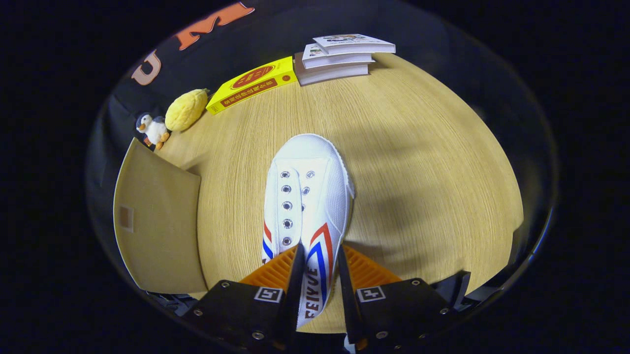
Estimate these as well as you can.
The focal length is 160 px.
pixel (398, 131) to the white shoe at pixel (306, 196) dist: 0.16m.
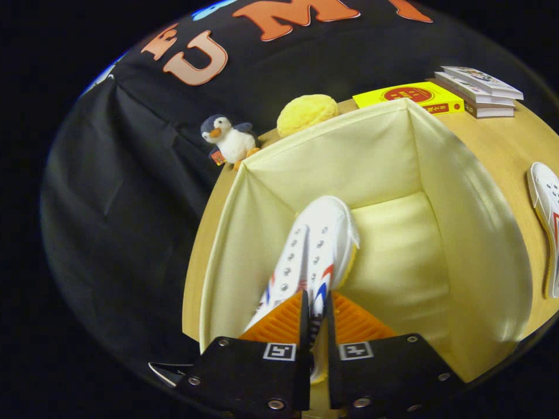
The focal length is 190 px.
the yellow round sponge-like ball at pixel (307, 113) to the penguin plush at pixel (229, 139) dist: 0.28m.
